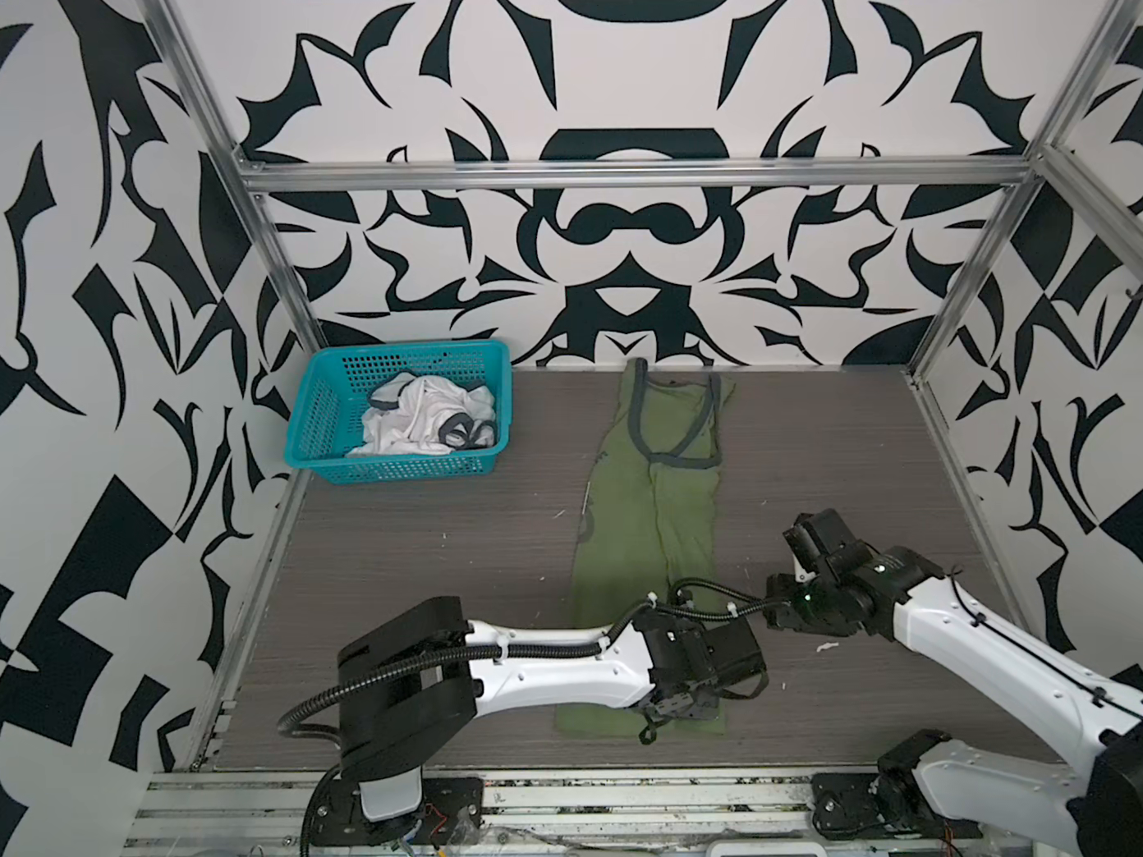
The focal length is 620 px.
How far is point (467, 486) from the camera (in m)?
1.053
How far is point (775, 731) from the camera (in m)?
0.815
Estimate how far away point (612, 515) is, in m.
1.010
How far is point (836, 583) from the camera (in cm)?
65.4
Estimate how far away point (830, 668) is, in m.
0.873
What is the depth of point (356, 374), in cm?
115.3
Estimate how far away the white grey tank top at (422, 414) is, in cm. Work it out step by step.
Physical span ≈ 13.9 cm
Edge pixels: (422, 371), (422, 456)
Span in the image = 456 - 371 = 85 px
Depth = focal length × physical span / span in the image = 620 × 13.9 / 85 = 101.4 cm
